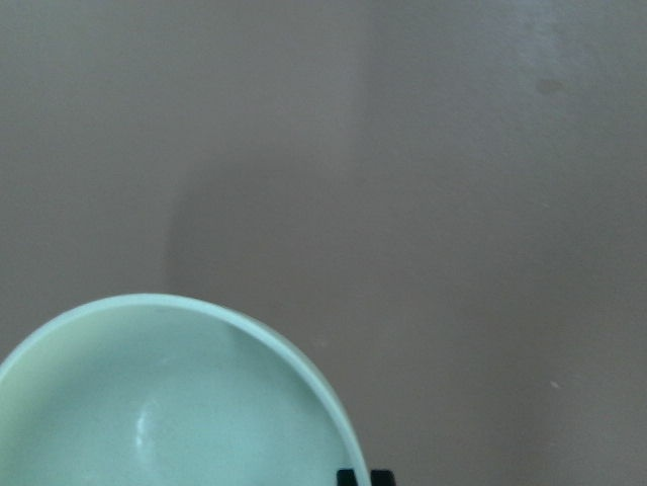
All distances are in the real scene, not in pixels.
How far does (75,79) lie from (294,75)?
15.7cm

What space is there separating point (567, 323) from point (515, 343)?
0.090ft

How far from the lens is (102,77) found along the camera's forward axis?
1.022 feet

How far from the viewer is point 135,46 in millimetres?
306

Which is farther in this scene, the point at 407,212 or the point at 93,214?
the point at 93,214

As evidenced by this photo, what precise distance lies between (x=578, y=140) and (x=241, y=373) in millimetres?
200

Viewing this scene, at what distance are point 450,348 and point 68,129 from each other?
284 mm

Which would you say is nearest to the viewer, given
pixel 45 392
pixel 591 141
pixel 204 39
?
pixel 45 392

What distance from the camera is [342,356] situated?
0.865ft

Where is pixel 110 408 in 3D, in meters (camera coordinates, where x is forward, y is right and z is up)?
(0.190, -0.087, -0.068)

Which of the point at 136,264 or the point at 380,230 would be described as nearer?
the point at 380,230

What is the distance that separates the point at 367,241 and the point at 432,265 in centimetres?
3.8

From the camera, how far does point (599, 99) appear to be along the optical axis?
0.236 m

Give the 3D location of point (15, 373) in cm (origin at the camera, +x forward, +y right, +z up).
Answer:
(18.1, -12.0, -5.1)

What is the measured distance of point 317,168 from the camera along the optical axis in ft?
0.891

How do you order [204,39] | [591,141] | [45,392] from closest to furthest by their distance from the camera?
1. [45,392]
2. [591,141]
3. [204,39]

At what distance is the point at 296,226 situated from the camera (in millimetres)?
274

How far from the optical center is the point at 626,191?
0.232 metres

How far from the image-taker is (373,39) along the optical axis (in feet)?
0.875

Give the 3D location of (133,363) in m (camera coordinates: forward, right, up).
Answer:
(0.189, -0.077, -0.050)

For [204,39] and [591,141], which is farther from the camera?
[204,39]

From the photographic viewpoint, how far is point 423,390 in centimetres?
25.2

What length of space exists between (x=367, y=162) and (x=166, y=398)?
15.9 cm
